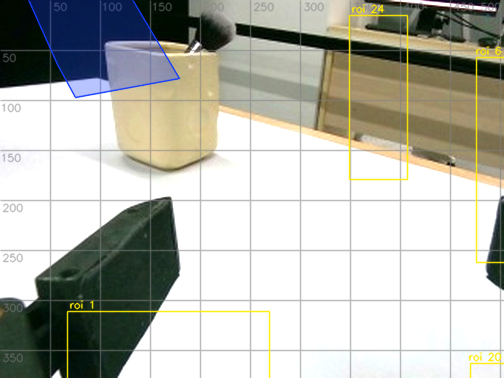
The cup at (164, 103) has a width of 3.8 inches.
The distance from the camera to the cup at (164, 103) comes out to 11.9 inches.
